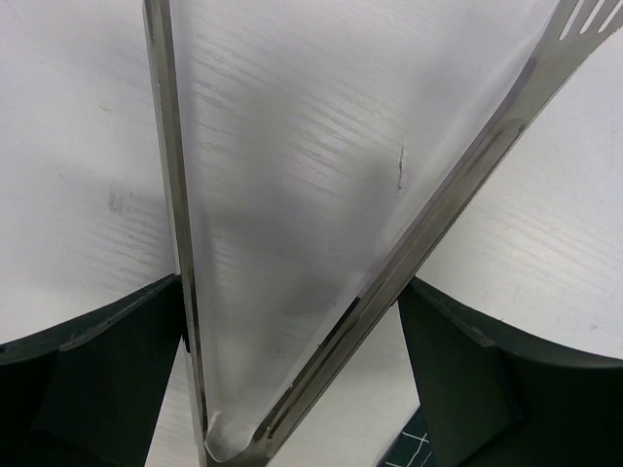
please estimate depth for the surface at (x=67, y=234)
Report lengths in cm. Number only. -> 14.1
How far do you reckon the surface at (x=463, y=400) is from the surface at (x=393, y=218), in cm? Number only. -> 7.8
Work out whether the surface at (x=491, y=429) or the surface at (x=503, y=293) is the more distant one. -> surface at (x=503, y=293)
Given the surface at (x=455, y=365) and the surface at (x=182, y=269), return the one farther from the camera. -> surface at (x=182, y=269)
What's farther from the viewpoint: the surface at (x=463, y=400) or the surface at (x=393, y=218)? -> surface at (x=393, y=218)
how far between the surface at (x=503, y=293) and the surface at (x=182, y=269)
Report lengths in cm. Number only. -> 13.7
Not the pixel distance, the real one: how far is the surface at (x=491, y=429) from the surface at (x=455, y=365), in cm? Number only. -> 2.0
